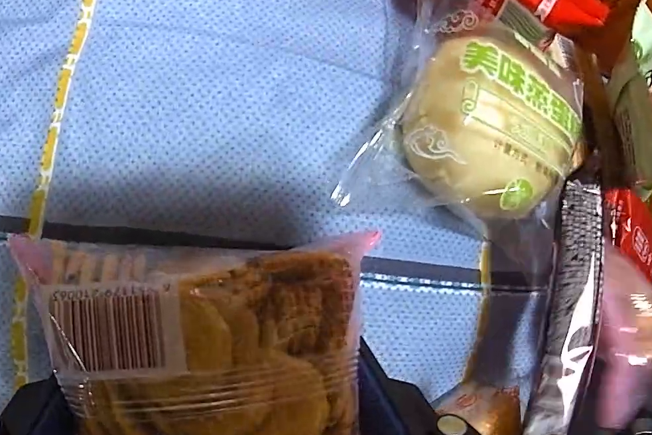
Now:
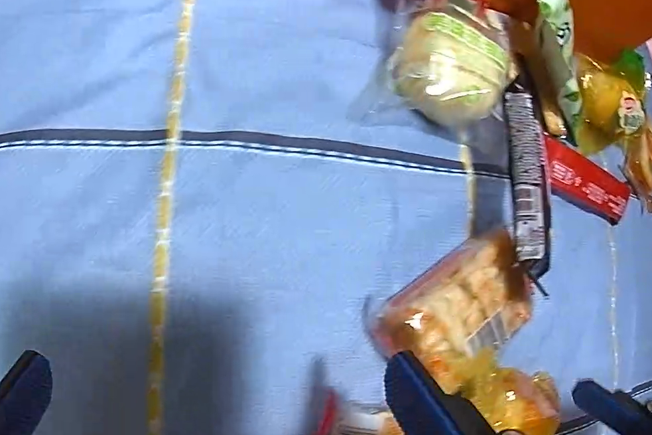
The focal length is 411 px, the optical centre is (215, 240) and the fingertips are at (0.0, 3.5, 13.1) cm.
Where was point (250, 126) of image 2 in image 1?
[150, 216]
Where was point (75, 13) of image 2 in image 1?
out of view
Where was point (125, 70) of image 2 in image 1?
out of view
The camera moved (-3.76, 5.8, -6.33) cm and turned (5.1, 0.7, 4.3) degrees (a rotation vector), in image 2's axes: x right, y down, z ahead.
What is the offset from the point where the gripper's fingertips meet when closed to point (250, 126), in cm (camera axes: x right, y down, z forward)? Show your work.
Match in image 1: (150, 216)
Lens distortion: small
Corrected for the turn = (150, 216) rotated by (-5.1, -0.7, -4.3) degrees = (145, 258)
Shift in y = 258 − 126 = 132 px
Pixels from centre = 258 − 240 = 18 px
Depth = (focal length × move down − pixels from centre × move ahead) / shift = (411 × 5.8 − 18 × (-6.33)) / 132 = (2383.8 − (-113.94)) / 132 = 2497.74 / 132 = 18.9 cm
Right of the camera ≈ 1.7 cm
Down from the camera ≈ -5.4 cm
Offset = (right, down, depth) − fingertips = (1.7, -5.4, 18.9) − (0.0, 3.5, 13.1) = (1.7, -8.9, 5.8) cm
Between the fingers? no
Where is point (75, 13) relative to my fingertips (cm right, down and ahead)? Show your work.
Match in image 1: out of view, so can't triangulate
Depth by eye ≈ 18.9 cm
Right of the camera ≈ -7.6 cm
Down from the camera ≈ -12.3 cm
Offset = (right, down, depth) − fingertips = (-7.6, -12.3, 18.9) − (0.0, 3.5, 13.1) = (-7.6, -15.8, 5.8) cm
Between the fingers? no
